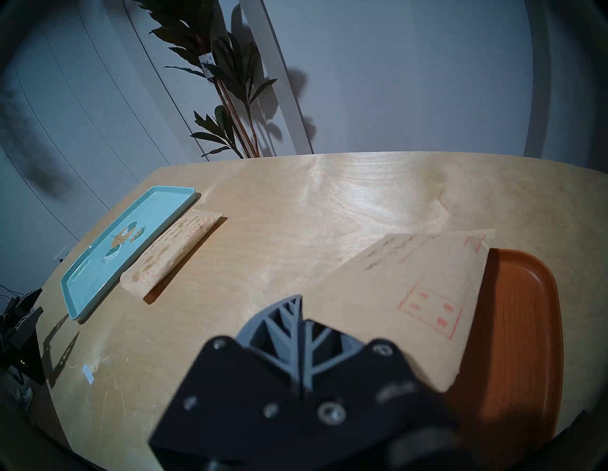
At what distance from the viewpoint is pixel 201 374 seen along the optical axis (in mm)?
64

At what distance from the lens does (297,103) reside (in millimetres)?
1501

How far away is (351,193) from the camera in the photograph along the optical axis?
1.059ft

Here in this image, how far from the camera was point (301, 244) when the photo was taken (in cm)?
28.6

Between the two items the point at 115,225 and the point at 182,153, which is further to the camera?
the point at 182,153

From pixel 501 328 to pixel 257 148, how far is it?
1593 millimetres

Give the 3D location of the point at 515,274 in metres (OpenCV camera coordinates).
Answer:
(0.184, 0.034, 0.170)

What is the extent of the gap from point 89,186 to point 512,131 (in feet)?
10.227

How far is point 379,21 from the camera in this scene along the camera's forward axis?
0.944 m

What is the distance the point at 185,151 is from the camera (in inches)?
87.13

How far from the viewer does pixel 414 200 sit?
10.77 inches

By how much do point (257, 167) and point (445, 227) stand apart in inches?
14.77

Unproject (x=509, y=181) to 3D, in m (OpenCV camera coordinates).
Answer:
(0.253, -0.064, 0.242)

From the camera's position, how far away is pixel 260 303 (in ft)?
0.806

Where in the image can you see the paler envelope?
[424,289]

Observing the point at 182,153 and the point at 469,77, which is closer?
the point at 469,77

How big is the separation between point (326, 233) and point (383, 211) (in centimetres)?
7.6

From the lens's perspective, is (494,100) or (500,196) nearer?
(500,196)
